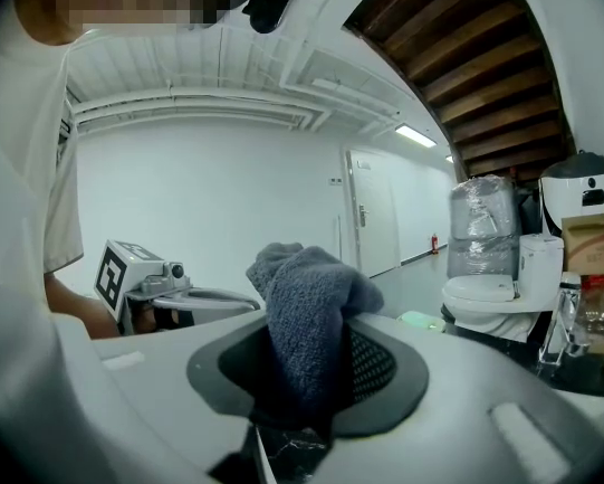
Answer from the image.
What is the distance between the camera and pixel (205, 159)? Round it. approx. 162 centimeters
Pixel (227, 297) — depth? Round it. approx. 21 centimeters
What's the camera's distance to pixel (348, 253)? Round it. approx. 235 centimeters
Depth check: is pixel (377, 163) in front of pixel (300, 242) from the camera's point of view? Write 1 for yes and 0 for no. 0
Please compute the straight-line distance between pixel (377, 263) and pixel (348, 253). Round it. approx. 62 centimeters
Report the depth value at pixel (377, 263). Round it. approx. 257 centimeters
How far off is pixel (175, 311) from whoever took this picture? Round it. approx. 14 centimeters
